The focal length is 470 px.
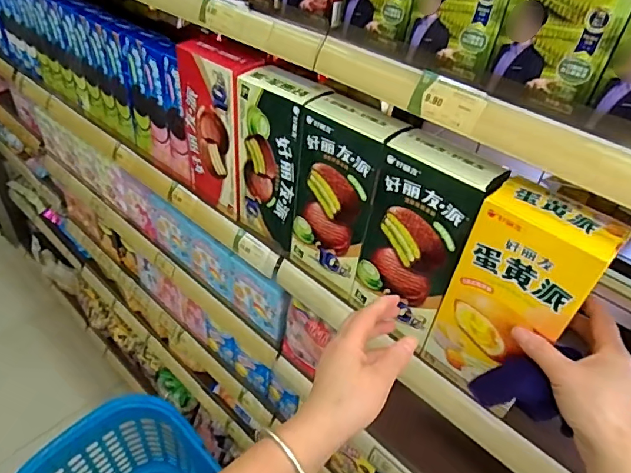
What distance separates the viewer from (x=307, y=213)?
0.613m

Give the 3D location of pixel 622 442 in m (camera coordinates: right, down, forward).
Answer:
(0.223, 0.150, 0.352)

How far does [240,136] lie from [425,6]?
300mm

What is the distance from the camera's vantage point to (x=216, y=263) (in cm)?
86.3

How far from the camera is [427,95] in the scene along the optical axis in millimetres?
452

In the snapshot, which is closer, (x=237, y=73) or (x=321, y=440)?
(x=321, y=440)

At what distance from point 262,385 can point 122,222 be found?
0.534m

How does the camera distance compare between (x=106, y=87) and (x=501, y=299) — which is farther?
(x=106, y=87)

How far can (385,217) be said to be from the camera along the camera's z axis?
52.1 cm

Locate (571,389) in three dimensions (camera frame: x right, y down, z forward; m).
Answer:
(0.209, 0.125, 0.393)

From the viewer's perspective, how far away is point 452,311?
19.84 inches

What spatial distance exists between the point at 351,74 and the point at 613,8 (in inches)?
9.93

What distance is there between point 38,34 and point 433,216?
919 mm

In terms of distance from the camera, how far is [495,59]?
41.1 cm

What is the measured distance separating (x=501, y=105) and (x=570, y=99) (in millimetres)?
52

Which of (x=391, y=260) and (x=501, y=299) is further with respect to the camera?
(x=391, y=260)

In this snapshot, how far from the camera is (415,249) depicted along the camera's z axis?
0.510 m

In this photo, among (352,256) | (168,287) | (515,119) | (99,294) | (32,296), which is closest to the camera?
(515,119)

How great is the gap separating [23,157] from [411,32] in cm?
154.1

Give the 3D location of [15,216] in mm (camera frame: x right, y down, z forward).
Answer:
(-1279, -87, 1944)

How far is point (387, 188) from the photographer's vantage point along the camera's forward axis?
503 millimetres

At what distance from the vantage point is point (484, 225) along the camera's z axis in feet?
1.420

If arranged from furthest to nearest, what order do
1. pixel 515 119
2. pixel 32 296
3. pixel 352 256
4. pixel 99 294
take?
1. pixel 32 296
2. pixel 99 294
3. pixel 352 256
4. pixel 515 119
